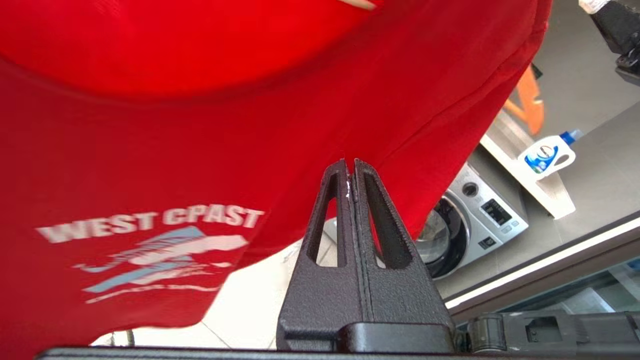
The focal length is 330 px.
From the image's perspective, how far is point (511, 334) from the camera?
45.2 centimetres

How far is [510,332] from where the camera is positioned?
1.490 feet

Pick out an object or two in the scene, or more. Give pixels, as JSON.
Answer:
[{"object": "white detergent bottle", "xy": [547, 155]}, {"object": "washing machine", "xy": [475, 220]}]
